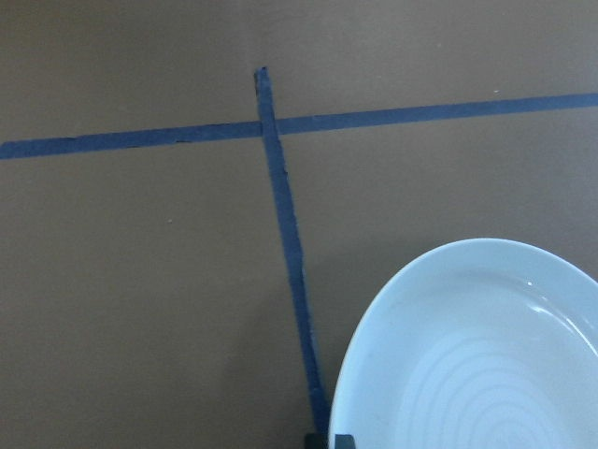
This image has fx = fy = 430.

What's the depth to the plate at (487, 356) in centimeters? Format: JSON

{"value_cm": 21.3}

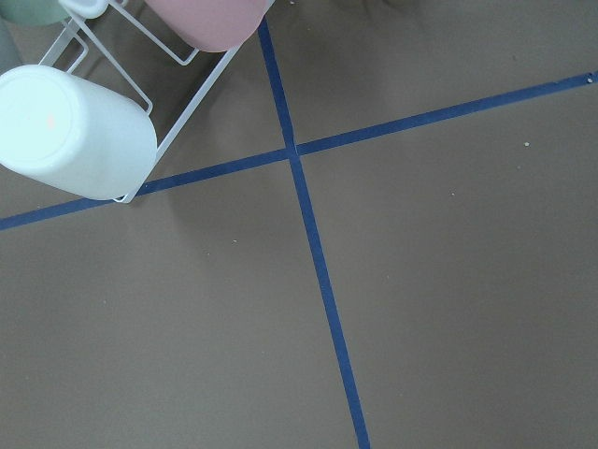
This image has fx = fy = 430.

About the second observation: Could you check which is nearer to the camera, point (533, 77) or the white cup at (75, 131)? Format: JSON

{"value": "white cup at (75, 131)"}

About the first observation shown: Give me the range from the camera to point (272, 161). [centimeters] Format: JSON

{"value_cm": 23.6}

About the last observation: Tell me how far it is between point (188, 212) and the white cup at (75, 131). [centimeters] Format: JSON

{"value_cm": 16.1}

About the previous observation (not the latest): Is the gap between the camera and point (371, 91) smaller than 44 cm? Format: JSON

{"value": true}

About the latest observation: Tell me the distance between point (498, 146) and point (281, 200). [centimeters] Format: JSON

{"value_cm": 19.2}

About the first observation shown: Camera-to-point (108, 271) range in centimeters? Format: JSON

{"value_cm": 20.3}

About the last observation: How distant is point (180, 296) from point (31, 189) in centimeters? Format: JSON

{"value_cm": 16.4}

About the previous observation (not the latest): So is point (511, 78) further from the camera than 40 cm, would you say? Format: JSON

{"value": false}

